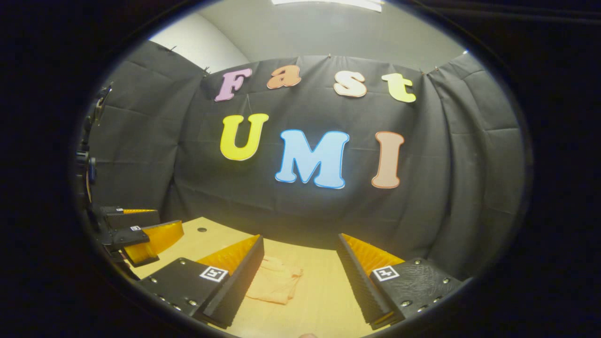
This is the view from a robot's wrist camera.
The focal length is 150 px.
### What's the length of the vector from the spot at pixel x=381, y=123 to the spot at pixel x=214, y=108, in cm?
103.0

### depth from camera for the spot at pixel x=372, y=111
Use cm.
60.7

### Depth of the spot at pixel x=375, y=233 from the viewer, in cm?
63.7

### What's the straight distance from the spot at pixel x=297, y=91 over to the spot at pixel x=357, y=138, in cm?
43.2

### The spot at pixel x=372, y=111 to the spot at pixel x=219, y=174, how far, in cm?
90.7

